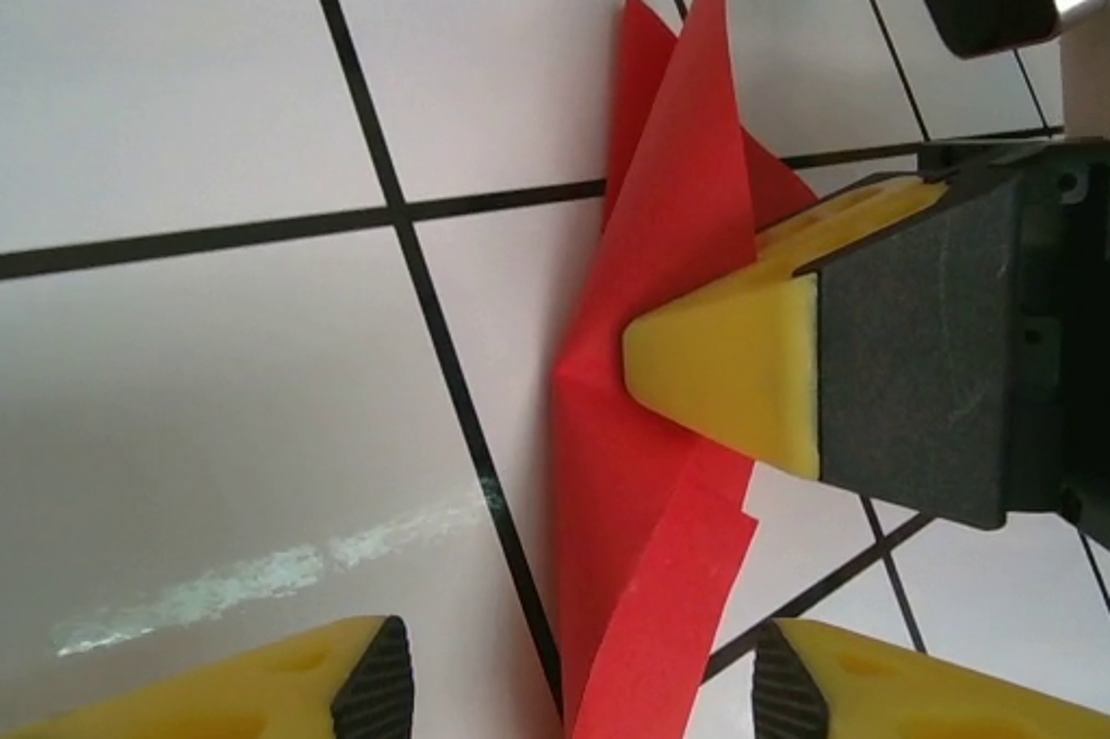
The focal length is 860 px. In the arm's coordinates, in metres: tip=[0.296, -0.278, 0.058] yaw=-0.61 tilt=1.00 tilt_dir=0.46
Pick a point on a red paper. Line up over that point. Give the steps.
Red paper: pixel (653, 529)
Going straight down, the gripper lands at: (385, 662)
Error right in the picture ≈ 0.043 m
Error up in the picture ≈ 0.023 m
Picture right, in the arm's axes = (cos(yaw), sin(yaw)) = (cos(-0.61), sin(-0.61)) = (0.820, -0.573)
Picture up, in the arm's axes = (-sin(yaw), cos(yaw)) = (0.573, 0.820)
Move = error right × picture right + error up × picture up = 0.043 × (0.820, -0.573) + 0.023 × (0.573, 0.820) = (0.048, -0.006) m
Goal = tip + move = (0.296, -0.278) + (0.048, -0.006) = (0.344, -0.284) m
Distance to move = √(0.048² + (-0.006)²) = 0.048 m
Lined up to begin with (within 0.02 m)? 0.048 ≥ 0.02, so no
